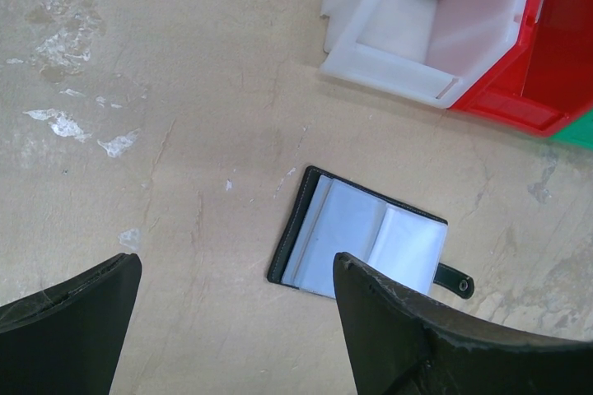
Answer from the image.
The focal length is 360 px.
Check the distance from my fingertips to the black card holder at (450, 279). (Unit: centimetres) About 28.5 centimetres.
